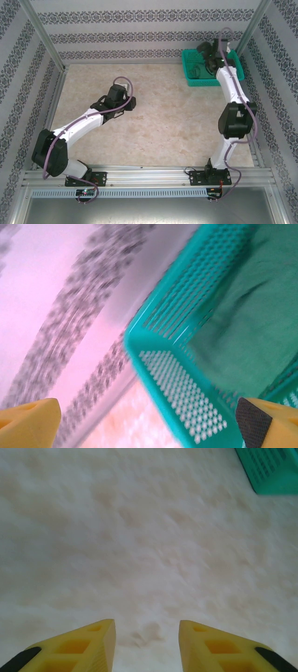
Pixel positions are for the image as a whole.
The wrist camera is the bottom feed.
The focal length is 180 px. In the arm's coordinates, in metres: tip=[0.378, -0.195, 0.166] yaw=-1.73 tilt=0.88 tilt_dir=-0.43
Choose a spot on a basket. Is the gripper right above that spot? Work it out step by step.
Basket: pixel (270, 466)
Going straight down, the gripper lands at: (109, 632)
Gap right in the picture: about 0.275 m
Gap up in the picture: about 0.302 m
Picture right, in the arm's axes = (cos(yaw), sin(yaw)) = (cos(-1.73), sin(-1.73)) = (-0.159, -0.987)
Picture up, in the arm's axes = (-sin(yaw), cos(yaw)) = (0.987, -0.159)
Move = gap right * picture right + gap up * picture up = 0.275 * (-0.159, -0.987) + 0.302 * (0.987, -0.159) = (0.254, -0.319) m
Goal = tip + move = (0.378, -0.195) + (0.254, -0.319) = (0.632, -0.514) m
Distance to move = sqrt(0.254^2 + (-0.319)^2) = 0.408 m
Lined up (within 0.02 m)? 0.408 >= 0.02, so no
